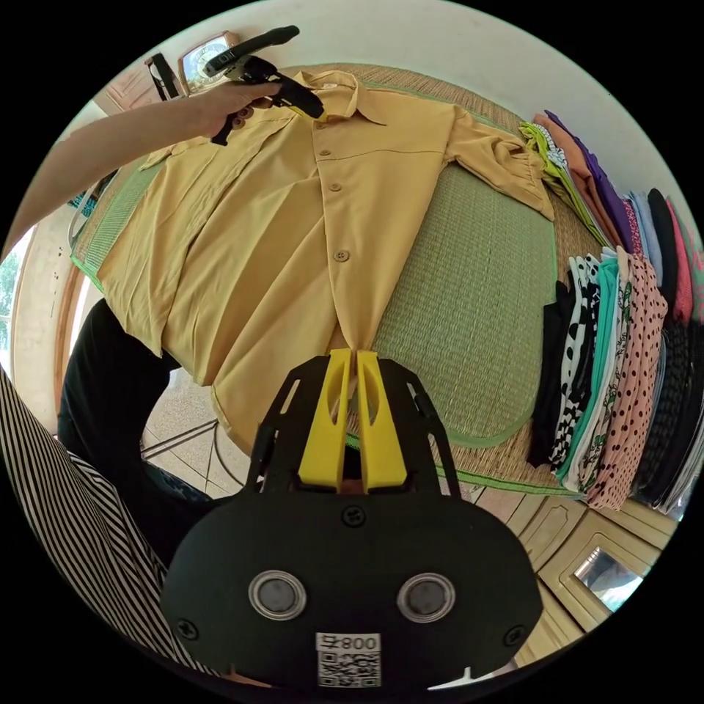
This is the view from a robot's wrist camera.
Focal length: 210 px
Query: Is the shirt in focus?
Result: Yes, the shirt is reasonably sharp, with its buttons and folds clearly visible.
Query: Am I right that pixel (375,440) is closer to the camera than pixel (246,356), or not? Yes or no?
Result: yes
Query: What's the depth to the green mat at (469,292) in cm?
Result: 17.7
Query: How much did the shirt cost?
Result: The photo doesn't show the shirt's price, so I can't tell.
Query: does pixel (188,330) exceed 40 cm in distance from the camera
Yes or no?
Result: no
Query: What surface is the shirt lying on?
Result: The shirt is lying on a woven mat with a green section.
Query: How far off is pixel (499,372) from whoever took this picture in cm?
Result: 17.4
